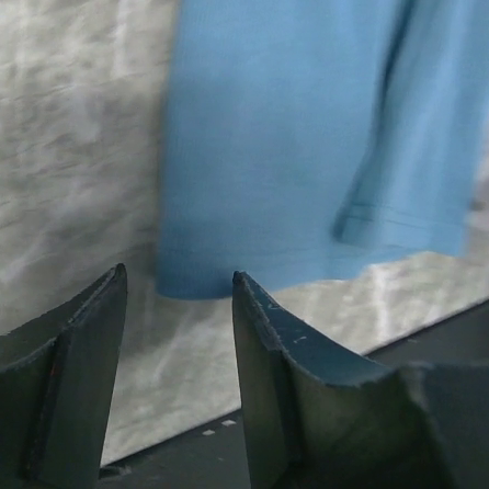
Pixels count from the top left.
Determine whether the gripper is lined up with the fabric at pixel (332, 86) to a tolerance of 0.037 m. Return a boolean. False
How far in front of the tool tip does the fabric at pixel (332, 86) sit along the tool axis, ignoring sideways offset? Approximately 0.068 m
